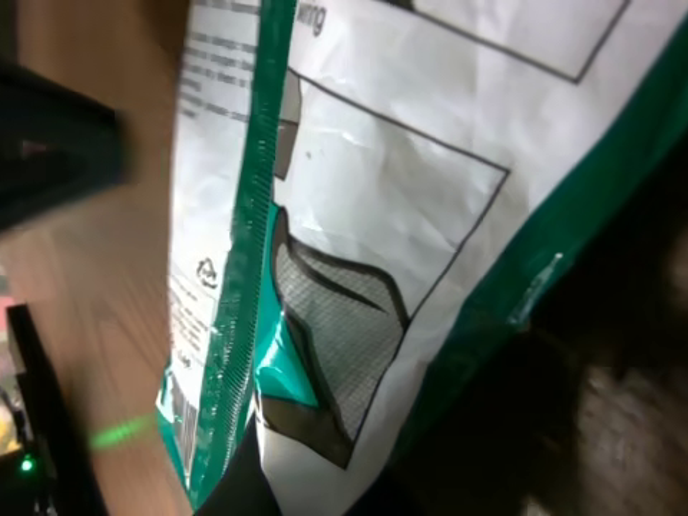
Prompt: Depth estimate for the package @ (413, 187), please.
Response: 6.3 centimetres.

Prompt: What is the depth value of pixel (45, 228)?
Response: 35.5 centimetres.

Prompt: From where this photo was taken, how far away is pixel (615, 125)?
Response: 5.5 centimetres.

Prompt: Tell me the distance between the camera and pixel (624, 492).
Response: 7.2 centimetres.

